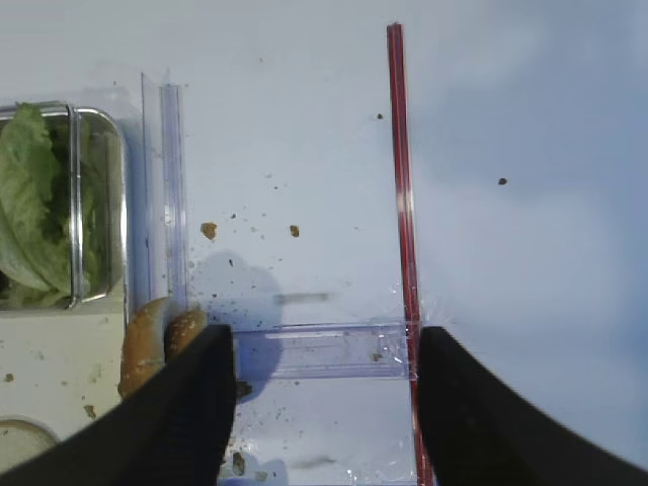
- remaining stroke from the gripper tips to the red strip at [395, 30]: 0.283 metres
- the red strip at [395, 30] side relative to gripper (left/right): Right
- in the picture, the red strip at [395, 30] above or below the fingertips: Above
